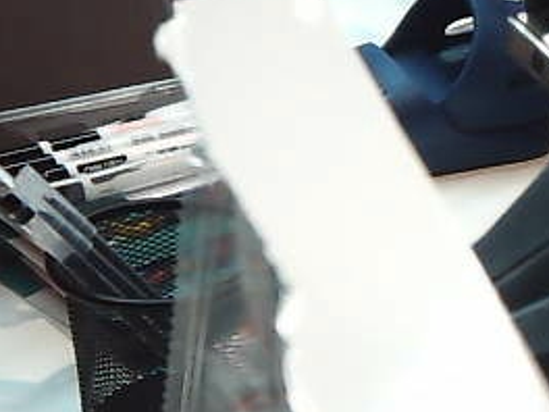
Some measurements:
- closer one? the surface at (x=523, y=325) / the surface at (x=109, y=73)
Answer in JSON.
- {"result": "surface at (x=523, y=325)"}
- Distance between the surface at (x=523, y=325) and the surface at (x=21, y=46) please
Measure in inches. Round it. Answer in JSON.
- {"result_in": 21}
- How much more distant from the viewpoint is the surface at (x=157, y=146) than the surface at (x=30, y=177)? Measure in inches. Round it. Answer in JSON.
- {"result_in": 6}
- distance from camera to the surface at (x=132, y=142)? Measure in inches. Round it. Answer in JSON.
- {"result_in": 22}
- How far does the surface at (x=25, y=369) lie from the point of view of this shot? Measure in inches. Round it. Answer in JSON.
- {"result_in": 19}
